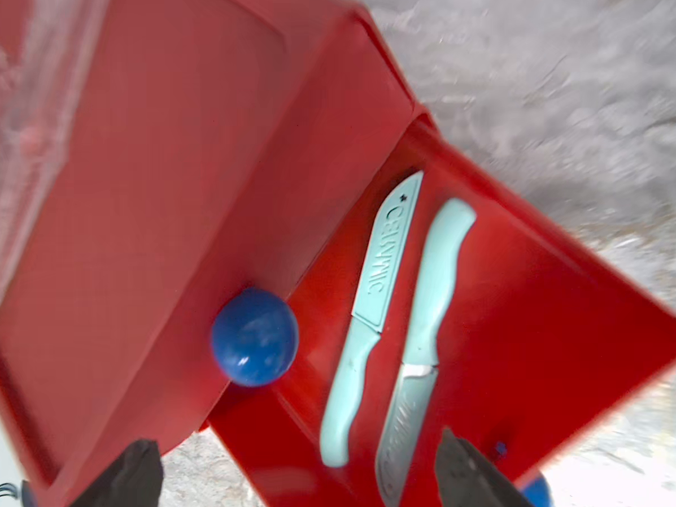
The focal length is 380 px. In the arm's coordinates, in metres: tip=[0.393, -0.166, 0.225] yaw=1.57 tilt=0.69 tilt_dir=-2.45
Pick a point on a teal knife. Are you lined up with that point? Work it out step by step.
Teal knife: pixel (397, 208)
Spot straight below the gripper: (412, 352)
Error right in the picture ≈ -0.006 m
Error up in the picture ≈ 0.076 m
Picture right, in the arm's axes = (cos(yaw), sin(yaw)) = (cos(1.57), sin(1.57)) = (0.001, 1.000)
Picture up, in the arm's axes = (-sin(yaw), cos(yaw)) = (-1.000, 0.001)
Move = error right × picture right + error up × picture up = -0.006 × (0.001, 1.000) + 0.076 × (-1.000, 0.001) = (-0.076, -0.006) m
Goal = tip + move = (0.393, -0.166) + (-0.076, -0.006) = (0.317, -0.172) m
Length of the move = √((-0.076)² + (-0.006)²) = 0.076 m
Lined up (within 0.02 m)? 0.076 ≥ 0.02, so no
